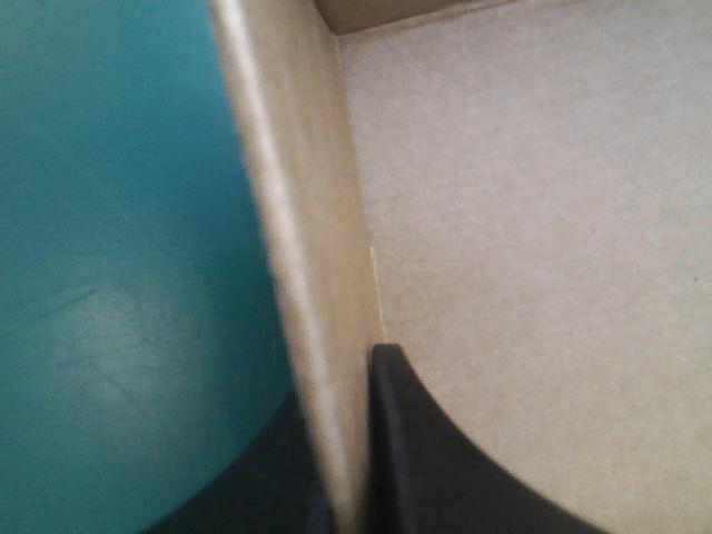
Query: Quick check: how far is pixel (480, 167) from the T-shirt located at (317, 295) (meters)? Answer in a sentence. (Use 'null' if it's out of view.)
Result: null
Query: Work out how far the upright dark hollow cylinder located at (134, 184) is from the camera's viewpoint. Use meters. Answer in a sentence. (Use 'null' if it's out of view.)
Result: null
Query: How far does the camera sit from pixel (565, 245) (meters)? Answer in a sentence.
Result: It's about 0.156 m away.
